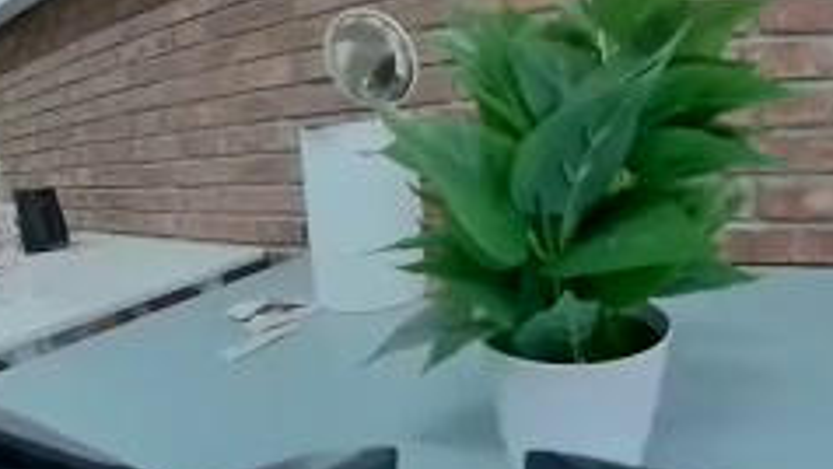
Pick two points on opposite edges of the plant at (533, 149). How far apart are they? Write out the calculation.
Real size ≈ 15.5 cm
Opposite edges: (389, 147), (757, 153)
Apparent size = √((757 - 389)² + (153 - 147)²) = 368 px
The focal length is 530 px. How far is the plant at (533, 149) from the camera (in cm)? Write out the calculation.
Depth = focal length × real size / apparent size = 530 × 15.5 / 368 = 22.3 cm
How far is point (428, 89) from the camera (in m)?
0.775
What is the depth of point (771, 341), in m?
0.416
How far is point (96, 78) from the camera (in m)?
1.150
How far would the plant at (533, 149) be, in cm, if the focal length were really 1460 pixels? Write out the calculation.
Depth = focal length × real size / apparent size = 1460 × 15.5 / 368 = 61.5 cm
